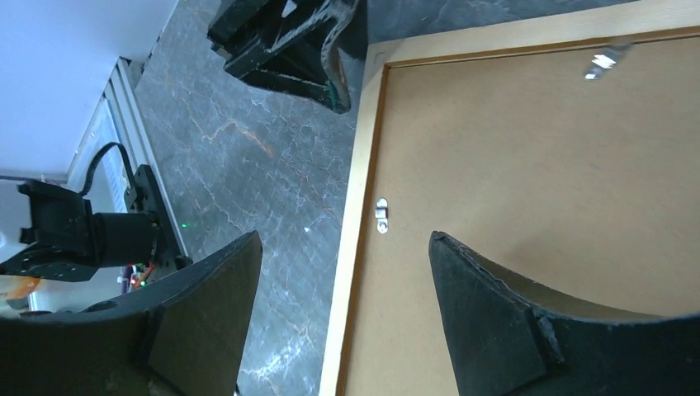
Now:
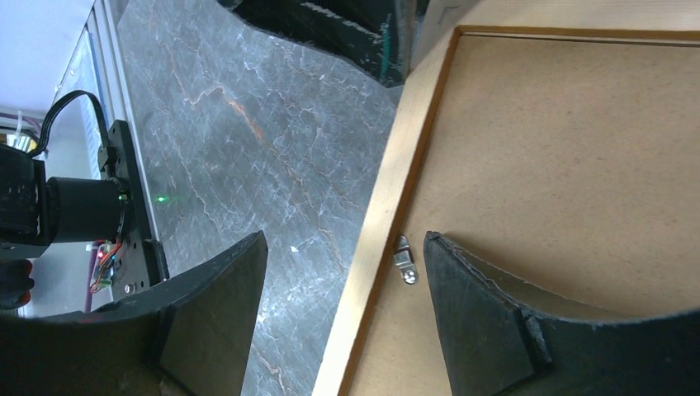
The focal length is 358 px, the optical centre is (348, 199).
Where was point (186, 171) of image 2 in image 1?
[209, 192]
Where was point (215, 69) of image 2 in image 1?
[228, 109]
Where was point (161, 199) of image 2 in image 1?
[184, 225]
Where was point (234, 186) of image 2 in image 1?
[252, 194]
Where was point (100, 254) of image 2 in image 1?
[132, 281]
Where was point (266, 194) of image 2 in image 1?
[280, 194]
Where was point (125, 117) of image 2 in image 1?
[147, 162]
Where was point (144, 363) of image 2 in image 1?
on the gripper
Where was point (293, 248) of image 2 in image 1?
[306, 229]
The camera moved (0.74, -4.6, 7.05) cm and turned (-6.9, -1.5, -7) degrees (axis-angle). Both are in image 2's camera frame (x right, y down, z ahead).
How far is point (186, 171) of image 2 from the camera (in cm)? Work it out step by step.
In image 1: (209, 192)
Lens distortion: small
Corrected for the turn = (209, 192) rotated by (6.9, 1.5, 7) degrees = (223, 132)
Parallax in y = 132 - 171 = -39 px
Pixels from centre = 132 - 199 = -67 px
Depth = (focal length * move down - pixels from centre * move ahead) / parallax = (358 * (-4.6) - (-67) * 7.05) / (-39) = (-1646.8 - (-472.35)) / (-39) = -1174.45 / (-39) = 30.1 cm
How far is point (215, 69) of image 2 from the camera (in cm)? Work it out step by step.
In image 1: (228, 109)
Lens distortion: small
Corrected for the turn = (228, 109) rotated by (6.9, 1.5, 7) degrees = (249, 48)
Parallax in x = 249 - 215 = 34 px
Pixels from centre = 249 - 348 = -99 px
Depth = (focal length * move right - pixels from centre * move ahead) / parallax = (358 * 0.74 - (-99) * 7.05) / 34 = (264.92 - (-697.95)) / 34 = 962.87 / 34 = 28.3 cm
